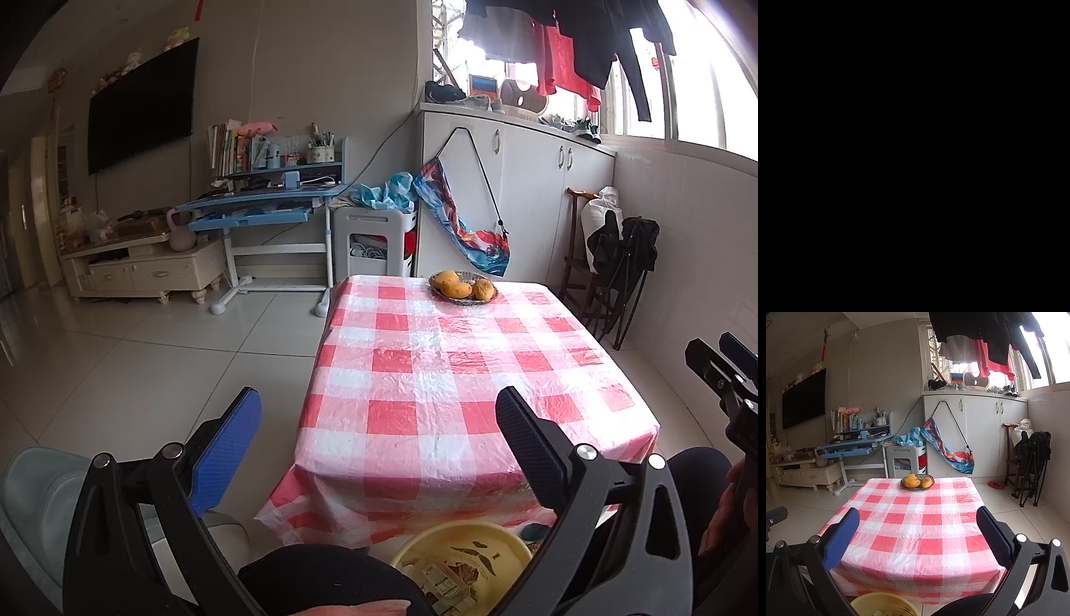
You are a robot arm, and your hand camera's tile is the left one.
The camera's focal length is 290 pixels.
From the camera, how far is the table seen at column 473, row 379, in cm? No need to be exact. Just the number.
38

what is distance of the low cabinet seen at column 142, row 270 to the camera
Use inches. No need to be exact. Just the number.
52

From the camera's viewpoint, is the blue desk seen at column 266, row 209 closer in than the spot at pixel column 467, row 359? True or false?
False

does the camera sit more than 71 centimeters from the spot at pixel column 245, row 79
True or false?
True

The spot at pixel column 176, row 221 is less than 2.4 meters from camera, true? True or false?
True

